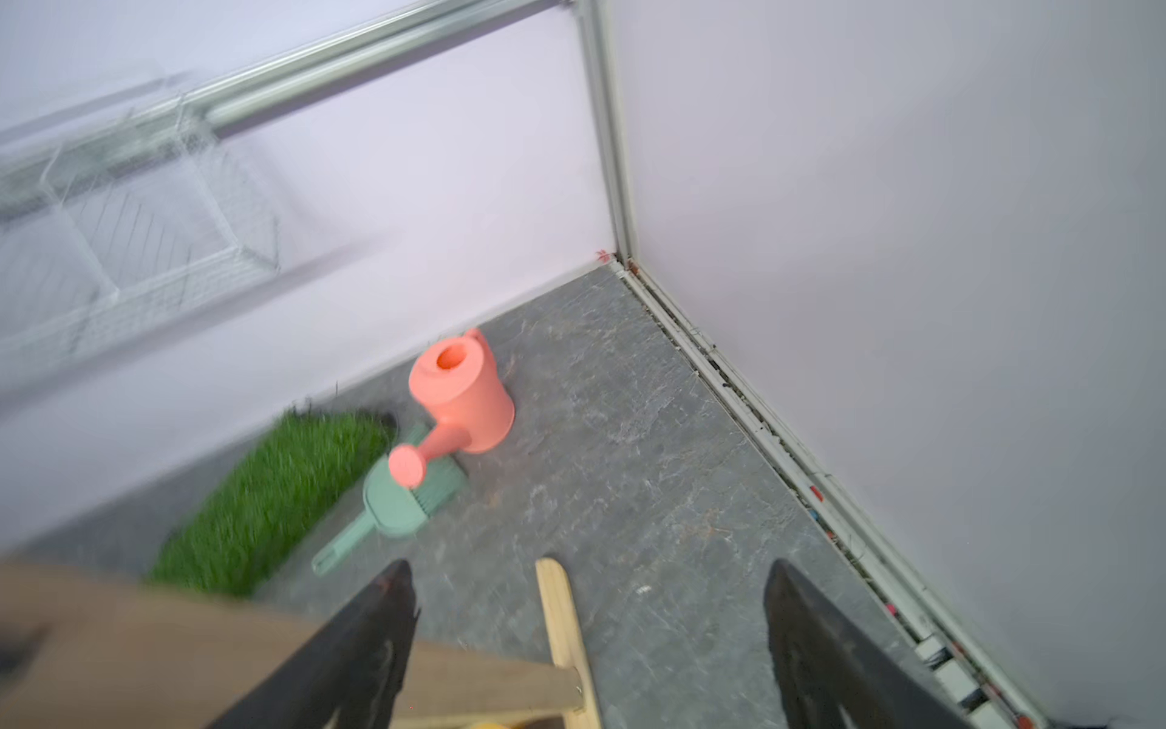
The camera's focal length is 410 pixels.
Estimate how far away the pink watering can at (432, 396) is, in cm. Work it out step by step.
Real size ~ 11.4 cm
Endpoints: (415, 362), (460, 449)
Size in the image = sqrt((460 - 415)**2 + (449 - 362)**2) = 98 px
Depth = focal length * real size / size in the image = 410 * 11.4 / 98 = 47.7 cm
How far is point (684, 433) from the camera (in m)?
0.520
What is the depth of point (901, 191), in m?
0.275
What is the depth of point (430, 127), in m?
0.529
